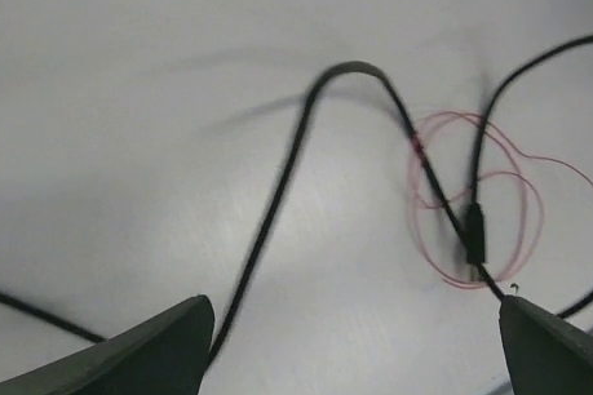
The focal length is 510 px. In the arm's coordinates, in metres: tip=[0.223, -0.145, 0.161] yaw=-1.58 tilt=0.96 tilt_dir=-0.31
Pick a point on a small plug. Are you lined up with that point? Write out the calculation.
Small plug: pixel (476, 222)
Going straight down, the gripper lands at: (254, 282)
Gap right in the image ≈ 0.147 m
Gap up in the image ≈ 0.036 m
Image right, in the arm's axes = (cos(yaw), sin(yaw)) = (cos(-1.58), sin(-1.58)) = (-0.009, -1.000)
Image up, in the arm's axes = (-sin(yaw), cos(yaw)) = (1.000, -0.009)
Move = gap right · image right + gap up · image up = 0.147 · (-0.009, -1.000) + 0.036 · (1.000, -0.009) = (0.035, -0.147) m
Target = tip + move = (0.223, -0.145) + (0.035, -0.147) = (0.258, -0.292) m
Length of the move = √(0.035² + (-0.147)²) = 0.151 m
Lined up (within 0.02 m)? 0.151 ≥ 0.02, so no
